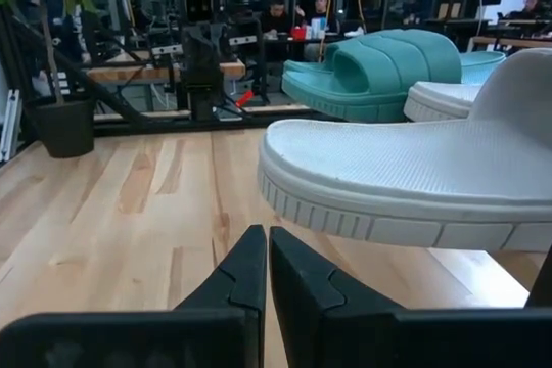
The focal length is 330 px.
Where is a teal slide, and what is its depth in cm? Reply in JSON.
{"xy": [388, 59], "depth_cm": 28.4}
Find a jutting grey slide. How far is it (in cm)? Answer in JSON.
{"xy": [456, 184], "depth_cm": 12.7}
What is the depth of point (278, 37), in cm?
453.4
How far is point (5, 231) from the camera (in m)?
0.404
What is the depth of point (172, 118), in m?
0.774
